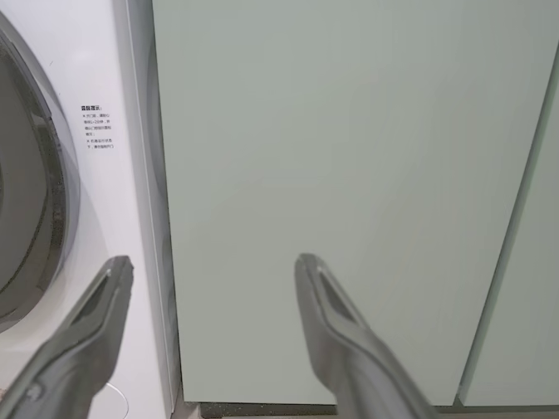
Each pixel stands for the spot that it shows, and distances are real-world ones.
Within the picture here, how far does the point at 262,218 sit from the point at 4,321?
356 millimetres

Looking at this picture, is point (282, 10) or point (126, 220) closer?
point (282, 10)

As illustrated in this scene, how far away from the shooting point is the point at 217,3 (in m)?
0.42

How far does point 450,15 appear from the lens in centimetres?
45.1

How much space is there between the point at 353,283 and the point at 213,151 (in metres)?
0.26

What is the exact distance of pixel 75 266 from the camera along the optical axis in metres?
0.49

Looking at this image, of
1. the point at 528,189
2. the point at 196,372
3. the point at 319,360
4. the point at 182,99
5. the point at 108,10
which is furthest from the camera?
the point at 196,372

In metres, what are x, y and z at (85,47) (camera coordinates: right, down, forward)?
(-0.200, -0.169, 0.405)

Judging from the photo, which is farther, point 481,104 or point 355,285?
point 355,285

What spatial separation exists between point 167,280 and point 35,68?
30.8 cm

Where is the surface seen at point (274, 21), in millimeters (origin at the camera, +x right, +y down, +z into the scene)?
(-7, -192, 432)

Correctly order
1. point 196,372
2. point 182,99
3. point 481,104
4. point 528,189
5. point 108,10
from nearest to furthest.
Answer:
point 108,10
point 182,99
point 481,104
point 528,189
point 196,372

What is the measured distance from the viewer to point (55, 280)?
499 mm

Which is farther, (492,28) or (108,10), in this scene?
(492,28)

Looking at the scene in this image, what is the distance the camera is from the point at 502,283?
0.59m

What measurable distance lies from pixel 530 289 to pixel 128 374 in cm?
58.2

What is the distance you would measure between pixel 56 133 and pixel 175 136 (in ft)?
0.43

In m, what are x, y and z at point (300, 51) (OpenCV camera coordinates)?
(0.020, -0.165, 0.446)

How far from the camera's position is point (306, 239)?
530 mm

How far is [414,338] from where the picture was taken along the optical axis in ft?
2.01

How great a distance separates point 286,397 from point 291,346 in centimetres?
10.2

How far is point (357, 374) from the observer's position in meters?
0.07

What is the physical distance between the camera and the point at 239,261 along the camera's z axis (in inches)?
20.94
